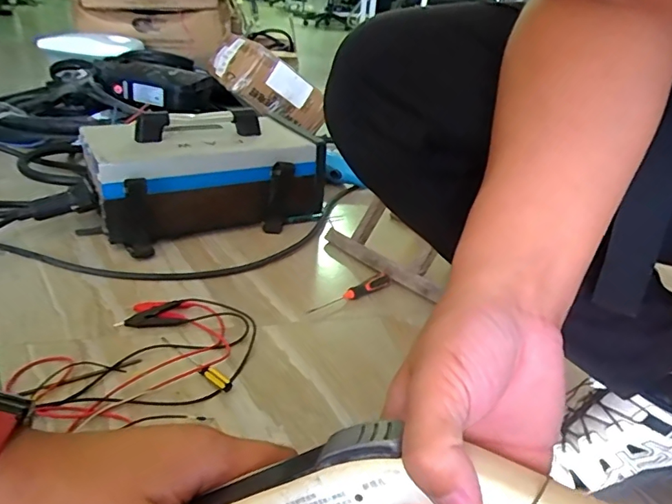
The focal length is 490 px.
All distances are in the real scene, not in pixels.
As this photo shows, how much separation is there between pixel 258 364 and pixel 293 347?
6.0 centimetres

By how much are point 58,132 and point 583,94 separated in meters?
1.46

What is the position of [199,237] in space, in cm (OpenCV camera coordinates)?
(-26.0, -2.8, 94.4)

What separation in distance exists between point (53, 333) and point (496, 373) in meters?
0.65

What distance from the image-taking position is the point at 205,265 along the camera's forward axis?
0.86 meters

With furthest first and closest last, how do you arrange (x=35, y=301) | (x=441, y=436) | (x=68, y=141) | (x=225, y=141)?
(x=68, y=141) > (x=225, y=141) > (x=35, y=301) > (x=441, y=436)

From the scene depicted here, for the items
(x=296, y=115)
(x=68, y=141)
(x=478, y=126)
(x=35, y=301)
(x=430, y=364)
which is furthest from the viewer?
(x=296, y=115)

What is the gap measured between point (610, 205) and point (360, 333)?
48.3 cm

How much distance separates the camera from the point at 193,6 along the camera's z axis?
2.35 meters

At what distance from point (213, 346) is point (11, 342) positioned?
259 millimetres

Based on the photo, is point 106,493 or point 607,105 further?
point 607,105

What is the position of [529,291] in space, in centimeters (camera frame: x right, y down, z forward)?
(9.4, 1.9, 24.1)

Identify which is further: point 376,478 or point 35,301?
point 35,301

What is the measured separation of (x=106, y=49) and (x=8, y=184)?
124.3 centimetres

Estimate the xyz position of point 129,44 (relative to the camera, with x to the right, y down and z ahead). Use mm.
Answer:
(-906, -909, 2170)

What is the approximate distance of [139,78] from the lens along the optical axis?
1545mm

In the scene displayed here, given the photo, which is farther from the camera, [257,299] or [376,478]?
[257,299]

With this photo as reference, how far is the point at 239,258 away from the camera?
0.92 metres

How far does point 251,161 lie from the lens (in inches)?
36.98

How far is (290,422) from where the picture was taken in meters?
0.56

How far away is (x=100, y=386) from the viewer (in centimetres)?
57.8

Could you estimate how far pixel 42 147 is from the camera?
130.6 centimetres

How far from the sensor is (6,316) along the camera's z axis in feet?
2.29
